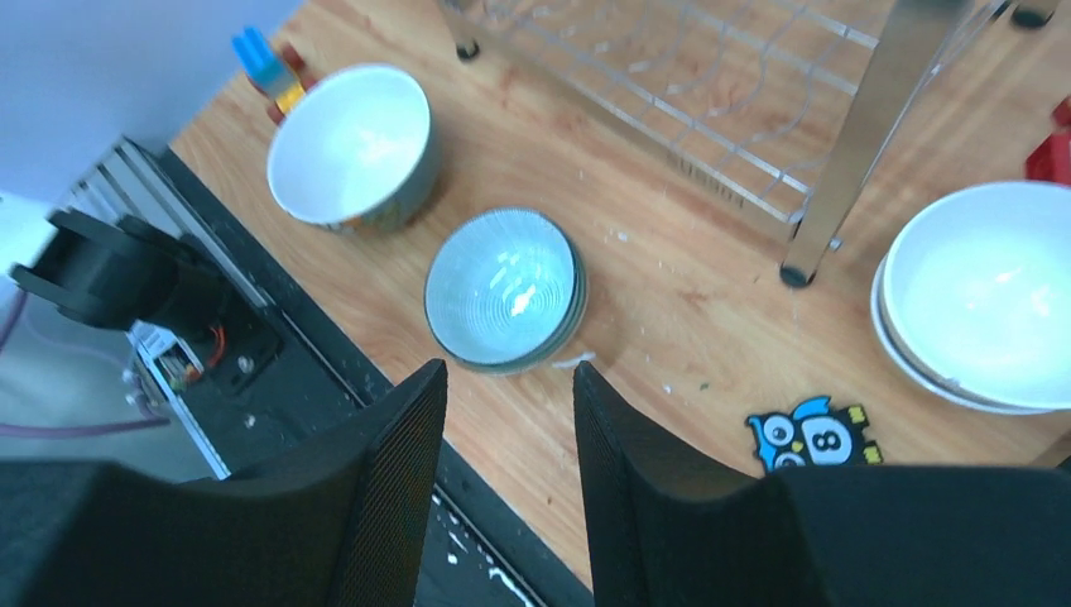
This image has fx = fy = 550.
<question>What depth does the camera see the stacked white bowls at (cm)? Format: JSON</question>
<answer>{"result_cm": 30.8}</answer>
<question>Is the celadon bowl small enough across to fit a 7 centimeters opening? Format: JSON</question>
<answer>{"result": false}</answer>
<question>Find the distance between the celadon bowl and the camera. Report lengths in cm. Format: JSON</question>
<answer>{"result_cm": 39.3}</answer>
